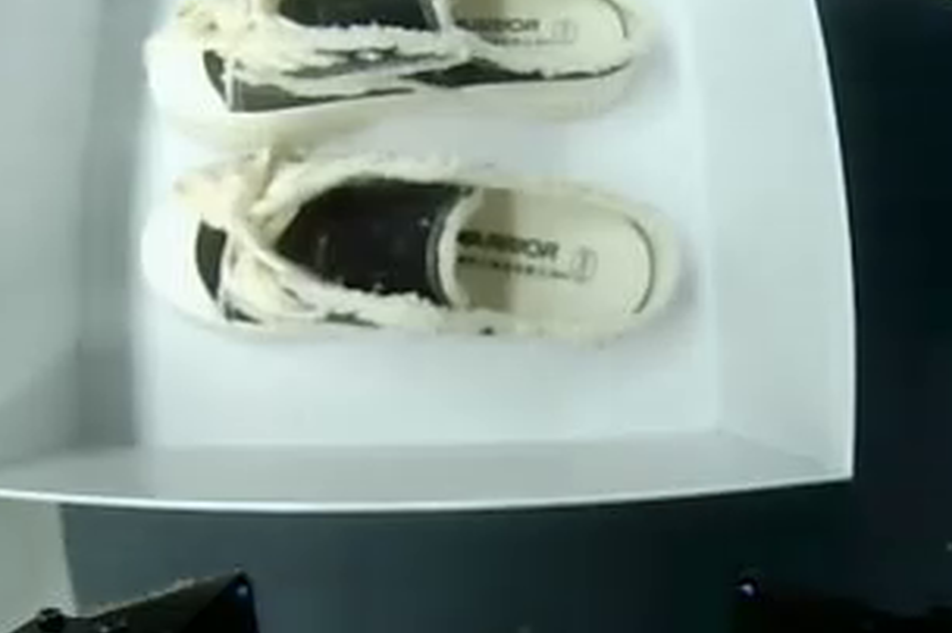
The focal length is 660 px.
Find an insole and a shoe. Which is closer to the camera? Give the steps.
Insole: at (540, 258), depth ≈ 31.6 cm
Shoe: at (405, 10), depth ≈ 26.6 cm
Compare the depths: 26.6 < 31.6
Closer: shoe
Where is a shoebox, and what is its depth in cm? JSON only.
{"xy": [57, 383], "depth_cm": 31.5}
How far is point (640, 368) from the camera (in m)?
0.345
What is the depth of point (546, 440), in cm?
34.4
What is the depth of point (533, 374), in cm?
34.3
